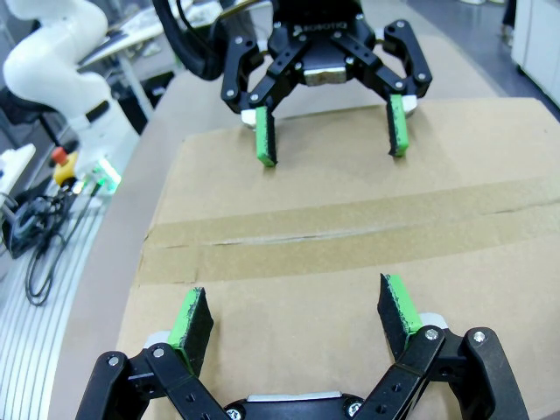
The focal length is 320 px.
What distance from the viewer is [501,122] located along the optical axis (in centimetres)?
20.8

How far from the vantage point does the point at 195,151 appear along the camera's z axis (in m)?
0.256

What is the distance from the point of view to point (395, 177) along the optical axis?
0.197m

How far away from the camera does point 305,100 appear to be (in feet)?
1.531

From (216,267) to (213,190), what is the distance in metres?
0.064

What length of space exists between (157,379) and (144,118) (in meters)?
1.986

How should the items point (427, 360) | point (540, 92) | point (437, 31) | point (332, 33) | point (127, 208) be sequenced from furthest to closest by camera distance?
point (437, 31)
point (540, 92)
point (127, 208)
point (332, 33)
point (427, 360)

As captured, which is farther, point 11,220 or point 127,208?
point 11,220

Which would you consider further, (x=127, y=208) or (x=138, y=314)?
(x=127, y=208)

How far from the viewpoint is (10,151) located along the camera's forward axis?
717 mm

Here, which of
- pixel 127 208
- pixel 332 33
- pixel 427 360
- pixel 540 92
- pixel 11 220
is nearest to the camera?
pixel 427 360

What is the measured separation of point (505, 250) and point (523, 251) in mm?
12

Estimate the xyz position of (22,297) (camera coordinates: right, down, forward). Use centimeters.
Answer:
(-56.2, 17.7, 51.2)

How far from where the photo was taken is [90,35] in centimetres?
46.6

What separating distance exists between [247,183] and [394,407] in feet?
0.577

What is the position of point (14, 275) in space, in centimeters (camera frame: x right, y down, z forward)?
(-63.8, 14.1, 56.1)

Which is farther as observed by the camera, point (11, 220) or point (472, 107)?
point (11, 220)

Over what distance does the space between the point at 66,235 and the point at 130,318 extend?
1.866 feet

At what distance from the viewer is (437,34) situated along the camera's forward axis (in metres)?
2.436

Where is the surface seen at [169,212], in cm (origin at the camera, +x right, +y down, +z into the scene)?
(-7.9, -0.3, 21.7)

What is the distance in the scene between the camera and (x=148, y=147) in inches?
18.59

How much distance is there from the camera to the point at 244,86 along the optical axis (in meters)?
0.228

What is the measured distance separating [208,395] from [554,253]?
0.191 metres
